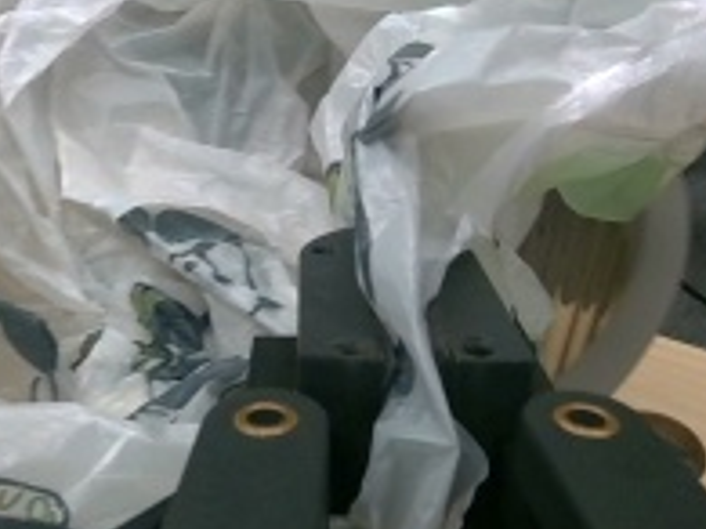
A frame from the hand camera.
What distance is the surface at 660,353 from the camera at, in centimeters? 48.3 cm
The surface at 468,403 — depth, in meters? 0.077 m
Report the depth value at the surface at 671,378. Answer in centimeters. 46.7 cm
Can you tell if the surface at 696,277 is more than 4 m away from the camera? no
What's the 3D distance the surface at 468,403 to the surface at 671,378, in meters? 0.429 m
